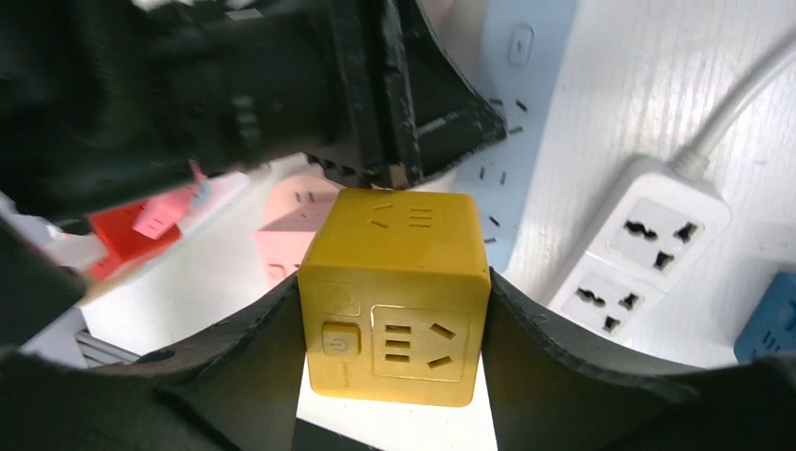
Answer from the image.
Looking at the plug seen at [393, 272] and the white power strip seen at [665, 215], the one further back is the white power strip.
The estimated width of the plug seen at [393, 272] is 5.6 centimetres.
